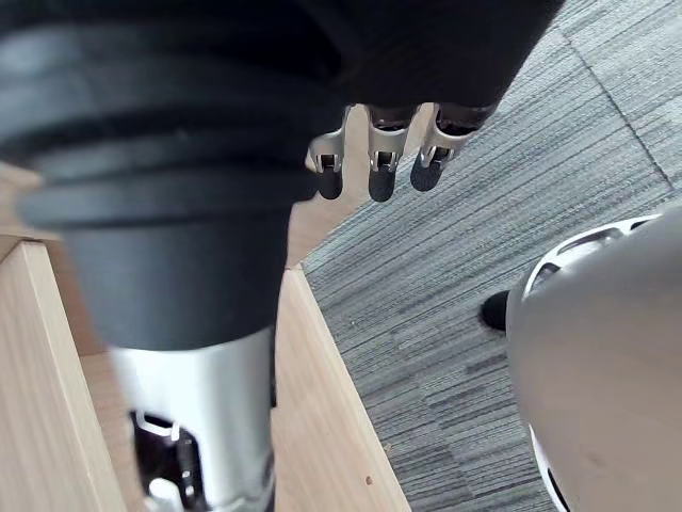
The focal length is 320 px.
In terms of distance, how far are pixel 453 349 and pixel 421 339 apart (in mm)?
57

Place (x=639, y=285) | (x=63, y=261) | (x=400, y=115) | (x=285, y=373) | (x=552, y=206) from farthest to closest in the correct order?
(x=285, y=373), (x=552, y=206), (x=63, y=261), (x=639, y=285), (x=400, y=115)

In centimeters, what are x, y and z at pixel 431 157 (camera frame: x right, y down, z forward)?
(4.3, -4.9, 14.2)

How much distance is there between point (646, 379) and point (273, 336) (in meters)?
0.158

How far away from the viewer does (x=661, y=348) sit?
0.125 metres

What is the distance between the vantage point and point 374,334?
630 mm

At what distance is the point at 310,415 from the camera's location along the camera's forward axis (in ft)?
1.956

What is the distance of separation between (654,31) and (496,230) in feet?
1.213

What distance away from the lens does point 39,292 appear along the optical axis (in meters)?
0.265

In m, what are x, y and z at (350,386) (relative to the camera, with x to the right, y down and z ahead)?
(0.034, 0.229, 0.625)

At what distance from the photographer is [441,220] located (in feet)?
1.907

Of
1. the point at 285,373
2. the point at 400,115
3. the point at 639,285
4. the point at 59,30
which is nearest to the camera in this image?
the point at 59,30

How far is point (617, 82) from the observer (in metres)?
0.479

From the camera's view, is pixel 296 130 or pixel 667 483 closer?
pixel 296 130

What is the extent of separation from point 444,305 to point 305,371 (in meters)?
0.285

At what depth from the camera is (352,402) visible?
1.971ft

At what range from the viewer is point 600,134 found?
488mm

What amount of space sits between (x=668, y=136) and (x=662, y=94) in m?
0.064

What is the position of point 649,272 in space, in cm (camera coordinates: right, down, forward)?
(13.6, 0.2, 13.6)

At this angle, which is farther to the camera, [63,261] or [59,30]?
[63,261]

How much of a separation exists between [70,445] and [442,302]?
527 mm

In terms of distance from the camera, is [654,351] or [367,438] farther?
[367,438]

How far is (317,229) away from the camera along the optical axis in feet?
1.923
